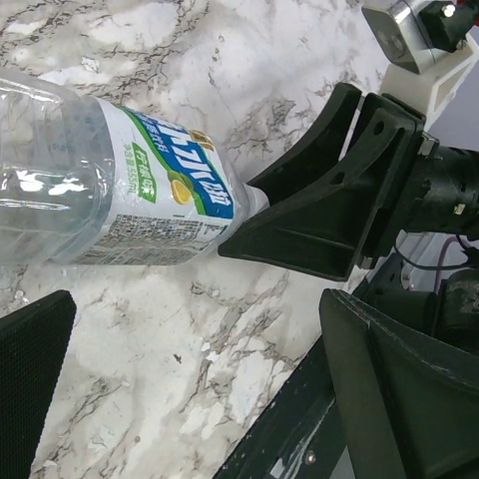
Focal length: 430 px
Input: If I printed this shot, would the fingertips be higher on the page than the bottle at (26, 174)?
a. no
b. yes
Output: a. no
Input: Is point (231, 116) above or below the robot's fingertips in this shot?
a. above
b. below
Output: a. above
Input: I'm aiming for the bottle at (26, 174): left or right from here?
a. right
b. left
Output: b. left
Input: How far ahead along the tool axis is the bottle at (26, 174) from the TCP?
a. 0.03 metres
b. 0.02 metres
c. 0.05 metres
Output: a. 0.03 metres
